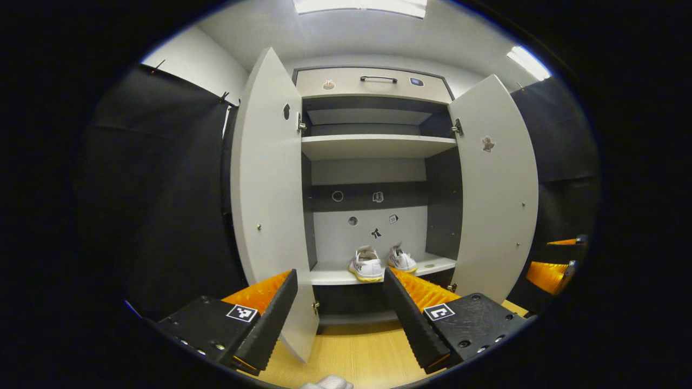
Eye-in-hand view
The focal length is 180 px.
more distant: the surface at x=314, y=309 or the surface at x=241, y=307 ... surface at x=314, y=309
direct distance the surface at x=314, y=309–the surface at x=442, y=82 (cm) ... 91.8
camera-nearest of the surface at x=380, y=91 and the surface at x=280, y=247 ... surface at x=280, y=247
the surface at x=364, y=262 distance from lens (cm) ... 40.9
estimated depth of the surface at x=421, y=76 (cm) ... 38.0
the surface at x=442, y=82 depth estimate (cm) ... 38.4
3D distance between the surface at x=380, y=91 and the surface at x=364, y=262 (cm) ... 52.3
